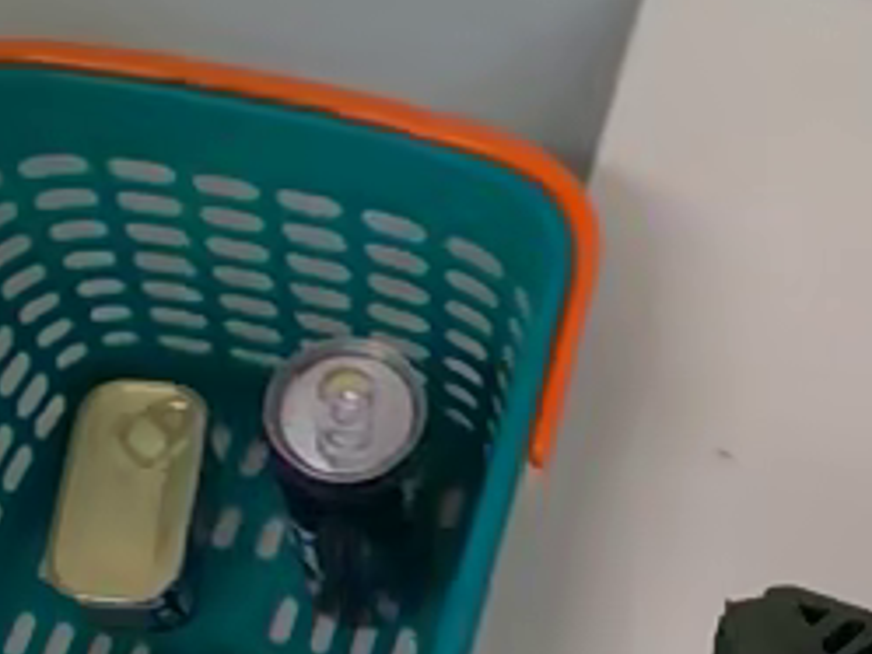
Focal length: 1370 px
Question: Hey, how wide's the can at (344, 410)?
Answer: 4.8 cm

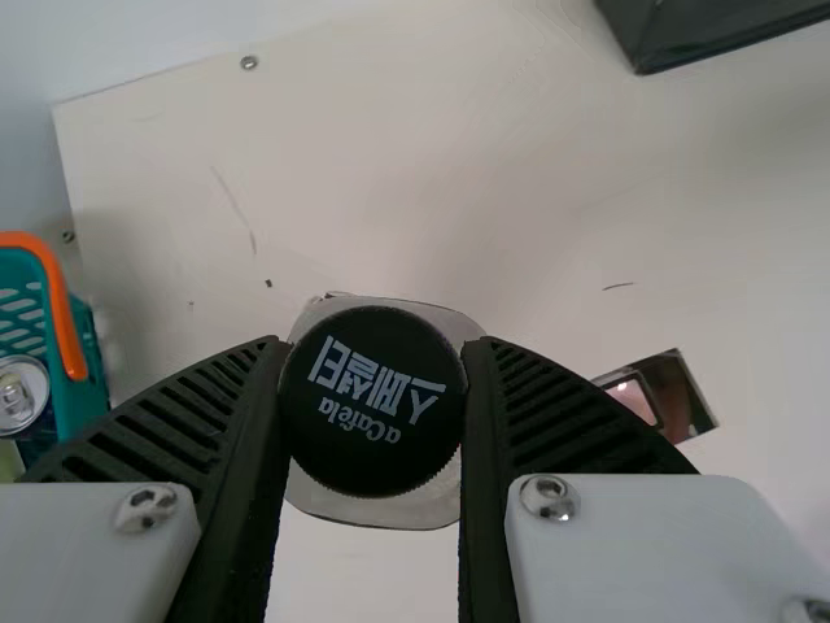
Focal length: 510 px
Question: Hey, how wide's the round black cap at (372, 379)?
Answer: 3.7 cm

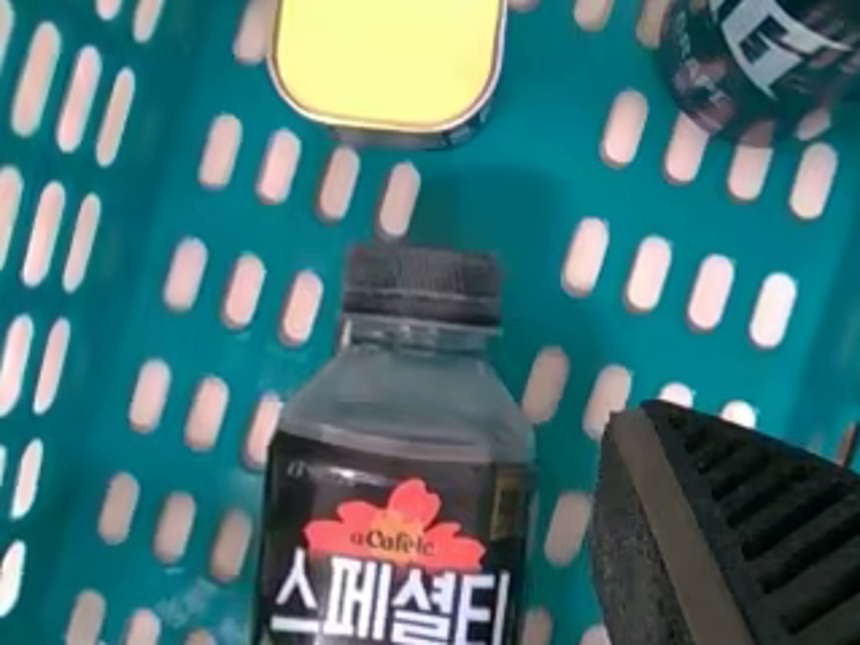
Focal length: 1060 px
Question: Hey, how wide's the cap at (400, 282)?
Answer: 1.6 cm

